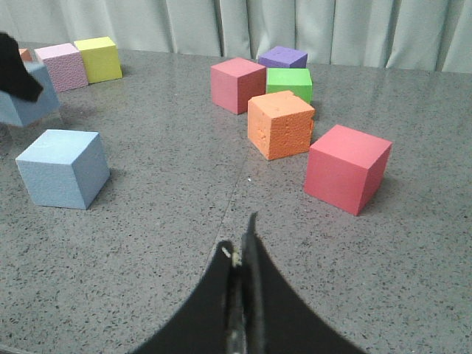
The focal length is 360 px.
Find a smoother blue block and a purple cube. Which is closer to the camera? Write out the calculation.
Smoother blue block: pixel (63, 167), depth: about 35.2 cm
Purple cube: pixel (281, 57), depth: about 58.3 cm
Depths: 35.2 < 58.3
Closer: smoother blue block
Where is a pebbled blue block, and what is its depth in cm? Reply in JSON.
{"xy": [18, 112], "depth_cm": 43.6}
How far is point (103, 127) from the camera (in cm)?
52.1
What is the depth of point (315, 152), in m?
0.365
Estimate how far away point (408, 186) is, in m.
0.410
